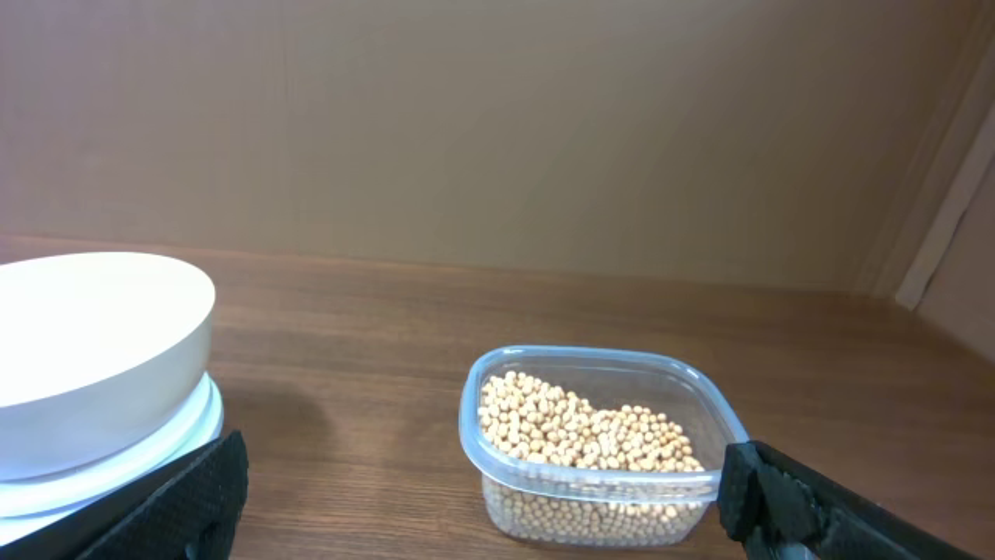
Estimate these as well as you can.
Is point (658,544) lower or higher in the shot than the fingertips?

Lower.

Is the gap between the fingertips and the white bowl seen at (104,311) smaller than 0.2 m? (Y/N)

N.

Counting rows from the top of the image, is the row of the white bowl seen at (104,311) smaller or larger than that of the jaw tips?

Smaller.

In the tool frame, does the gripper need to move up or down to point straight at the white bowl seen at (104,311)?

Down.

